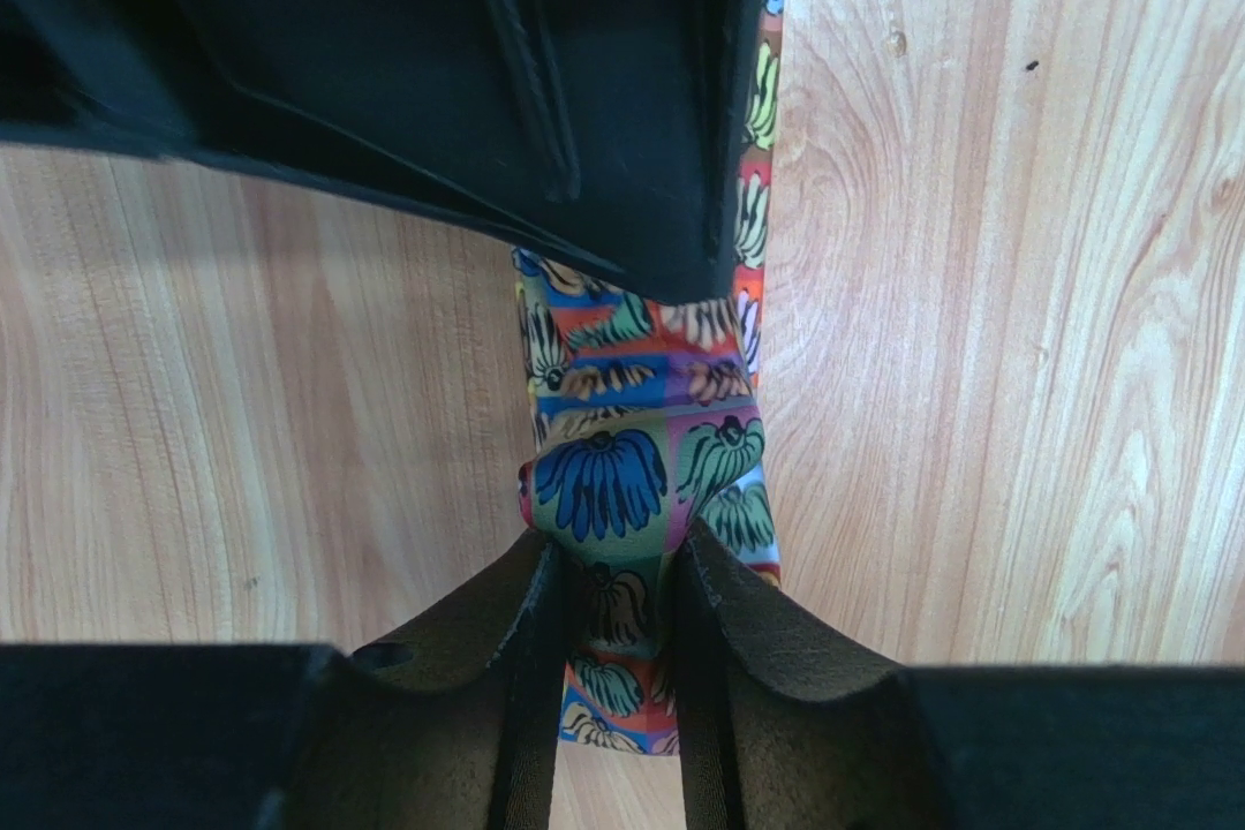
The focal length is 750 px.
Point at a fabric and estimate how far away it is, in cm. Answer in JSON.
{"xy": [643, 367], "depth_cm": 13.1}
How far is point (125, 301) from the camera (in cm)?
15.2
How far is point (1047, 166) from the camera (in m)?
0.15
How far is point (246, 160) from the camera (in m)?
0.08
